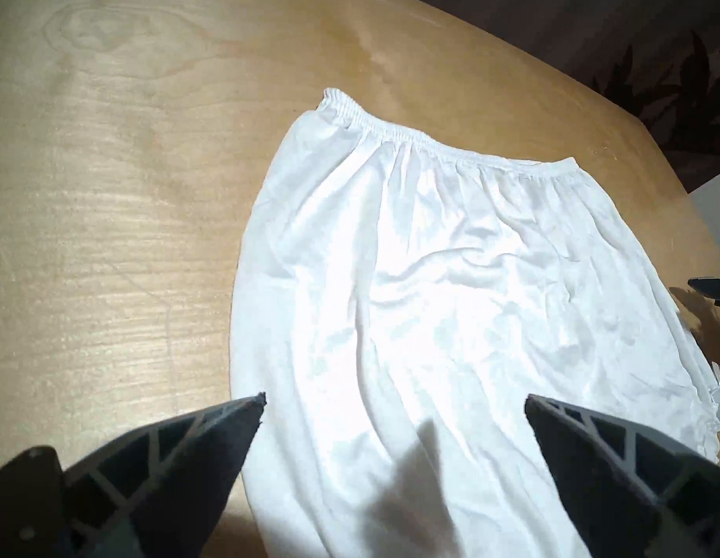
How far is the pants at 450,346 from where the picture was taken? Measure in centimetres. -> 19.2
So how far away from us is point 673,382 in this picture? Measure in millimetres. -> 279
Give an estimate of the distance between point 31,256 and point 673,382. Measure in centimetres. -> 43.2
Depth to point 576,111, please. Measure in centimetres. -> 48.9
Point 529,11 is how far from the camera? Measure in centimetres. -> 97.5
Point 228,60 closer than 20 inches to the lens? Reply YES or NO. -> YES
